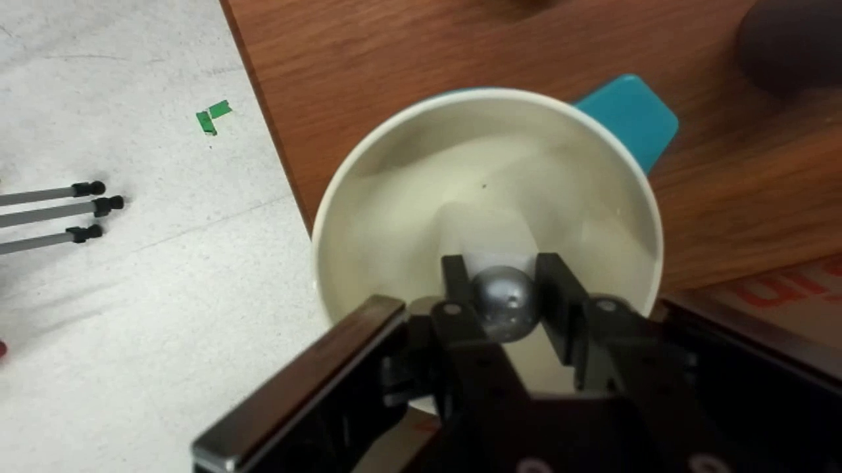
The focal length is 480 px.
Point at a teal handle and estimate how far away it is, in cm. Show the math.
Position in the image: (623, 106)
Endpoints: (602, 87), (665, 147)
Span in pixels = sqrt((665 - 602)**2 + (147 - 87)**2) = 87 px
True span ~ 3.1 cm
Distance from the camera = focal length * true span / span in pixels = 480 * 3.1 / 87 = 17.1 cm
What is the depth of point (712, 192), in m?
0.22
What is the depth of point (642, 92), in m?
0.16
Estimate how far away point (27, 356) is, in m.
1.13
